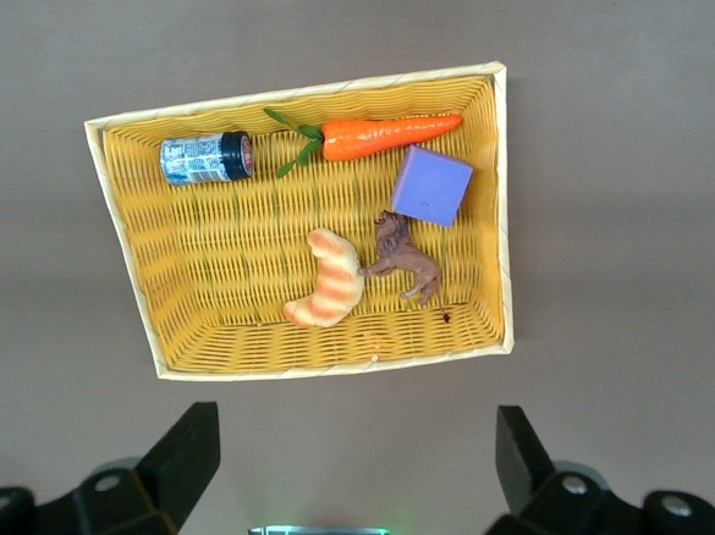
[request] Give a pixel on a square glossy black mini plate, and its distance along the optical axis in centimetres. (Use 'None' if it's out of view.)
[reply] None
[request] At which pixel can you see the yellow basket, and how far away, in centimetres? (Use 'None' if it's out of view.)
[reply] 121,218, 46.1 centimeters
